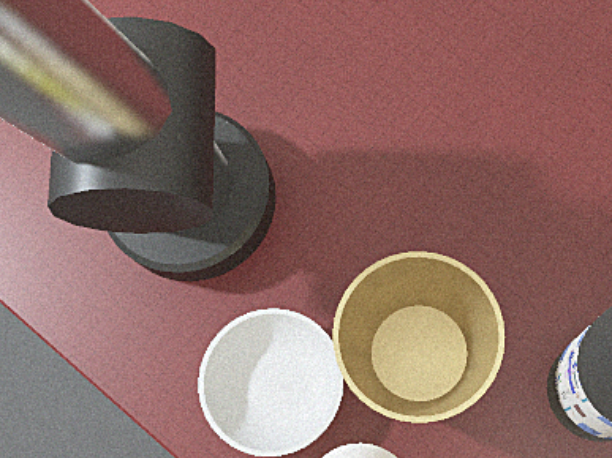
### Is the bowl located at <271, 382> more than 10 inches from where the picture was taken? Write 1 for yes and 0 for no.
1

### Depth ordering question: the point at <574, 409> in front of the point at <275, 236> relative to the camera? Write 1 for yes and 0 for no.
1

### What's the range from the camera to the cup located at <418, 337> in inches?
The cup located at <418, 337> sits about 22.0 inches away.

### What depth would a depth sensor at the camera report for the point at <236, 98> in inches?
It's roughly 24.4 inches from the lens.

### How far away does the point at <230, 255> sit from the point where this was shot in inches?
Its depth is about 22.0 inches.

